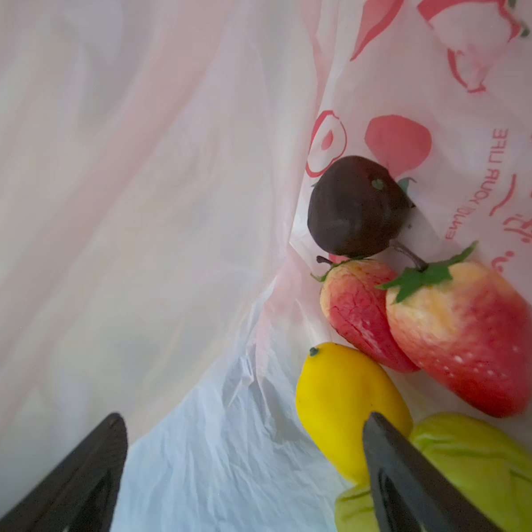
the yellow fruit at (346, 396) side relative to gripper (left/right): Right.
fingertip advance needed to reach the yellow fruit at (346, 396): 6.0 centimetres.
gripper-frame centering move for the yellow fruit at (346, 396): 6.1 centimetres right; 5.8 centimetres down.
